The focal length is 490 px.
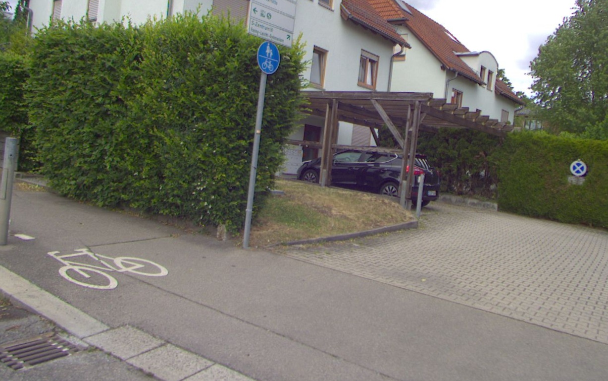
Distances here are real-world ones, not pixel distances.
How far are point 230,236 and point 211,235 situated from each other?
38cm

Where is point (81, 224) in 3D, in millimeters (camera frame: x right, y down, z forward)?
(-3160, 465, 7216)

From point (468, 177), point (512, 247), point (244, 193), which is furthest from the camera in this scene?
point (468, 177)

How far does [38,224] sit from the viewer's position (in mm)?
7087

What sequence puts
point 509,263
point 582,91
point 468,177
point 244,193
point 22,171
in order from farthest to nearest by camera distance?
point 582,91, point 468,177, point 22,171, point 509,263, point 244,193

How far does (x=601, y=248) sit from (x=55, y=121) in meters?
11.1

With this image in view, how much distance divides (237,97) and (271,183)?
1525 millimetres

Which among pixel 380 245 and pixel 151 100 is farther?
pixel 380 245

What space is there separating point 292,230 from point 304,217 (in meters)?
1.12

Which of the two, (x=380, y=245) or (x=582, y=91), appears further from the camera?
(x=582, y=91)

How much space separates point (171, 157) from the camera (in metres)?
7.28

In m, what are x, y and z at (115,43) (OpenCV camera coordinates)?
(-2.97, -2.23, 7.81)

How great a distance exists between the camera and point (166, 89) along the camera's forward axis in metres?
7.25

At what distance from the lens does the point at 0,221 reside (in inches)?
273

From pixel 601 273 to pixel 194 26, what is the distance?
7.30 metres

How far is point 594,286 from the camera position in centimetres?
667

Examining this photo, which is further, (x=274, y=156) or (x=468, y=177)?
(x=468, y=177)

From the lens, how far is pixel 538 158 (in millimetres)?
14049

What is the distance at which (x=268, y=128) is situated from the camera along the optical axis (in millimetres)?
7466

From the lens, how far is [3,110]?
1082 centimetres

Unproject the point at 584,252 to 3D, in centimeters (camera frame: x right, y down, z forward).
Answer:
(556, 119, 940)

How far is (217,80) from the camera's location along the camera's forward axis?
6.87 meters

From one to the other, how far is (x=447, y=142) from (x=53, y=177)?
38.8 feet
